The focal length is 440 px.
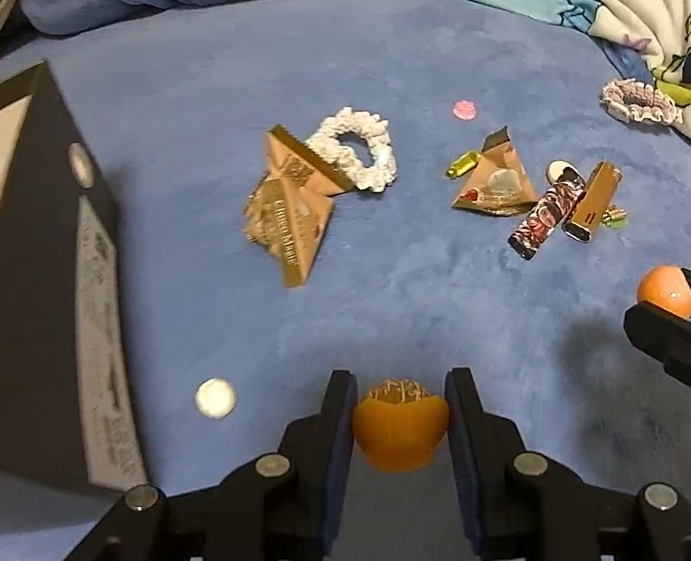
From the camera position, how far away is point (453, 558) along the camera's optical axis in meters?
0.163

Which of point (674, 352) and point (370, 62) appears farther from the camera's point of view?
point (370, 62)

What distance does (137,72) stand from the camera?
36.5 centimetres

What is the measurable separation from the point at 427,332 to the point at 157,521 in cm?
17.5

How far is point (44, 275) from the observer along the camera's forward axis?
0.478 feet

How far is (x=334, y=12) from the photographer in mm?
407

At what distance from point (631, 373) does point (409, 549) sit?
0.152 metres

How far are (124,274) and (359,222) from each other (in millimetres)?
149

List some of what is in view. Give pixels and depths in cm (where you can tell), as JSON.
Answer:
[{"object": "open shoebox", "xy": [50, 292], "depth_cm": 14.8}, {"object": "blue bedspread", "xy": [413, 93], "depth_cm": 32.5}, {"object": "coin", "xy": [215, 398], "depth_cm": 19.9}, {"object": "white scrunchie", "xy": [360, 153]}]

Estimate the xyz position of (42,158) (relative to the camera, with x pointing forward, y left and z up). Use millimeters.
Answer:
(161, 142, 54)

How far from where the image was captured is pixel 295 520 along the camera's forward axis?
0.072 meters

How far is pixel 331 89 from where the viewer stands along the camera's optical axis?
12.98 inches

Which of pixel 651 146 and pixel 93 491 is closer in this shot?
pixel 93 491

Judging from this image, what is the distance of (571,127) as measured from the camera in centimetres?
30.6

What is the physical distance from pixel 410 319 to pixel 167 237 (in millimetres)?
156

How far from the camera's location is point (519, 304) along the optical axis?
22.8 cm

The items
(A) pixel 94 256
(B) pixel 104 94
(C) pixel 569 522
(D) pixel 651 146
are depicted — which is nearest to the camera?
(C) pixel 569 522

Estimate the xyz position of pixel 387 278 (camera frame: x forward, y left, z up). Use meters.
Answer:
(0.239, -0.023, 0.001)
